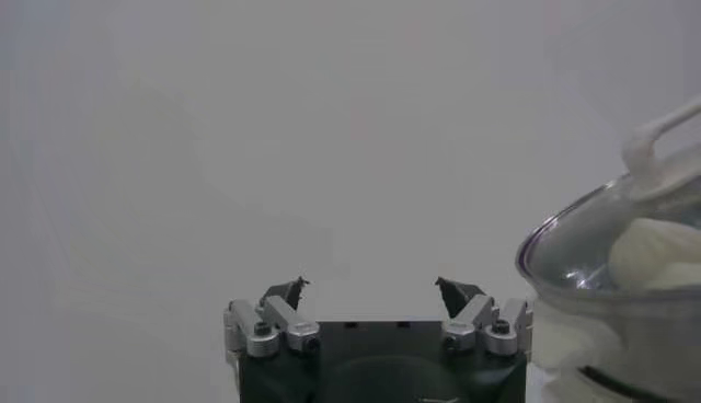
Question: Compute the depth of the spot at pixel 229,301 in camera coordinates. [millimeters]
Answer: 545 millimeters

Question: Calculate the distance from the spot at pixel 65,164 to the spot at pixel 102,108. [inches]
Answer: 3.9 inches

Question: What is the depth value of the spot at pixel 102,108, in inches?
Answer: 20.9 inches

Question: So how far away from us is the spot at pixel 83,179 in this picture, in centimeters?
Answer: 53.0 centimeters

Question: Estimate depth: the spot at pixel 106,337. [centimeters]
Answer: 53.5 centimeters

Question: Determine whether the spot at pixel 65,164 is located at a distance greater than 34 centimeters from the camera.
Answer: Yes

